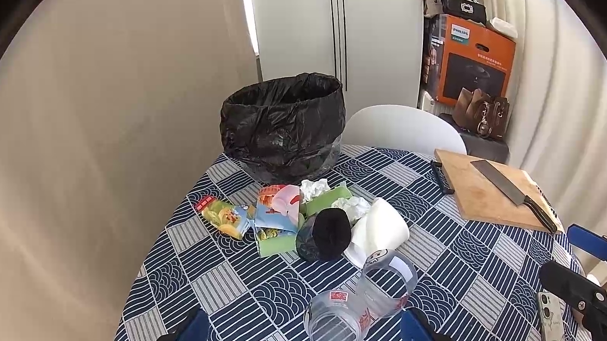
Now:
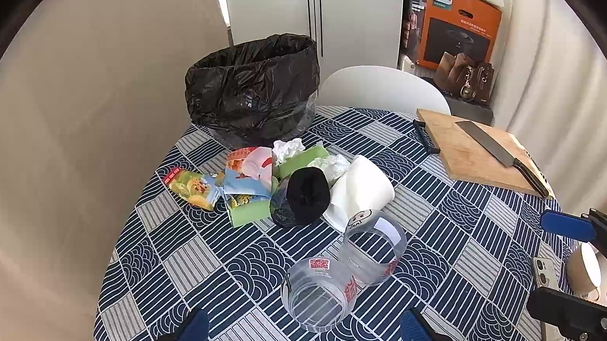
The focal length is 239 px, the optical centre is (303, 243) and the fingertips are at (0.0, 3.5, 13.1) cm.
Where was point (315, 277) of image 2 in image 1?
[334, 307]
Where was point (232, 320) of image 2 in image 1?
out of view
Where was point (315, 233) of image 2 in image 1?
[336, 268]
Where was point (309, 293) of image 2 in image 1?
[327, 321]
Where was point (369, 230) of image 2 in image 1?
[384, 267]
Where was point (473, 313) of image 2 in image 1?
out of view
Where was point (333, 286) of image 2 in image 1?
[349, 317]
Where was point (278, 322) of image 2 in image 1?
out of view
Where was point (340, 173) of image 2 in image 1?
[361, 214]
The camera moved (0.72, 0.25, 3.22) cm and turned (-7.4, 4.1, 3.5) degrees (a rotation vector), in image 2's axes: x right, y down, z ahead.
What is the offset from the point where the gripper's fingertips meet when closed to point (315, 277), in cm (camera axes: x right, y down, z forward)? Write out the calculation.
Same point in image 1: (334, 307)
Lens distortion: small
With the camera's turn undone = (334, 307) rotated by (7.4, -4.1, -3.5) degrees = (319, 273)
Shift in x = 319 − 315 = 4 px, too small to triangulate
Estimated depth ≈ 23.0 cm
Right of the camera = (x − centre x) × depth / focal length = (315 − 303) × 23.0 / 239 = 1.2 cm
Down from the camera = (y − centre y) × depth / focal length = (277 − 243) × 23.0 / 239 = 3.3 cm
Offset = (right, down, depth) − fingertips = (1.2, 3.3, 23.0) − (0.0, 3.5, 13.1) = (1.2, -0.2, 9.9) cm
Between the fingers? no
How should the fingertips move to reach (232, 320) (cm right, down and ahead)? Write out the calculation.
Same point in image 1: out of view, so can't triangulate
Estimated depth ≈ 27.0 cm
Right of the camera ≈ -8.6 cm
Down from the camera ≈ 9.4 cm
Offset = (right, down, depth) − fingertips = (-8.6, 9.4, 27.0) − (0.0, 3.5, 13.1) = (-8.6, 5.9, 13.9) cm
Between the fingers? no
